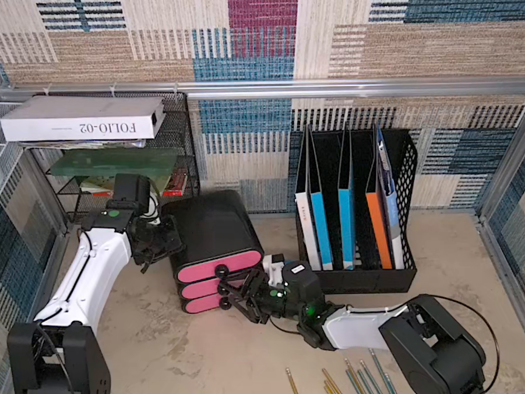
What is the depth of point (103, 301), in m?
0.581
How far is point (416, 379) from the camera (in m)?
0.582
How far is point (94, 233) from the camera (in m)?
0.636
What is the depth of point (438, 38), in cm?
89.6
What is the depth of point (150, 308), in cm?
105.4
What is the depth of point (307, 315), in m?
0.820
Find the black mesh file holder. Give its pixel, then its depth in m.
(350, 229), 0.923 m
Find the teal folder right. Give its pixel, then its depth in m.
(346, 208), 0.878 m
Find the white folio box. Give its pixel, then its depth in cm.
(56, 118), 79.9 cm
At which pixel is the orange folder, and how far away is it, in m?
(384, 246), 0.970 m
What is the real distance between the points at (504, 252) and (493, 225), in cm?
9.5
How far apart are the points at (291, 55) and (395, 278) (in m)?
0.539
